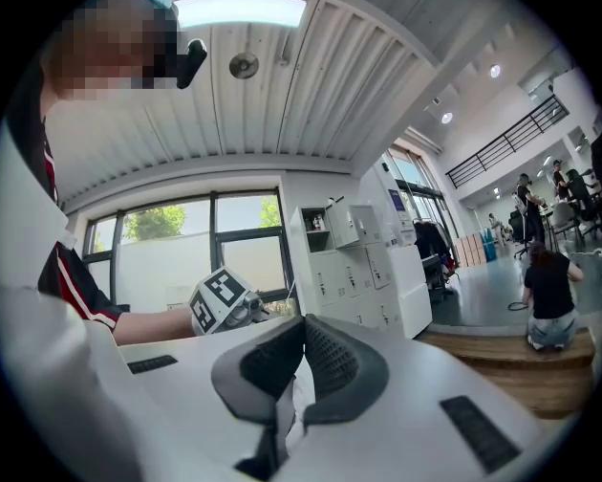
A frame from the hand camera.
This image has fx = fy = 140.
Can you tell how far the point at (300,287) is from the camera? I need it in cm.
160.4 centimetres.

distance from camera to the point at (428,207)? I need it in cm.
361.4 centimetres.

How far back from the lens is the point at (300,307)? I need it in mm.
1747 millimetres.

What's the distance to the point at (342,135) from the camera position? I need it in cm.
180.1 centimetres.

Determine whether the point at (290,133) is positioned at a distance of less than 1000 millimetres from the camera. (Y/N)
N.

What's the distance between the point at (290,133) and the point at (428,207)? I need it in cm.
458.6 centimetres.

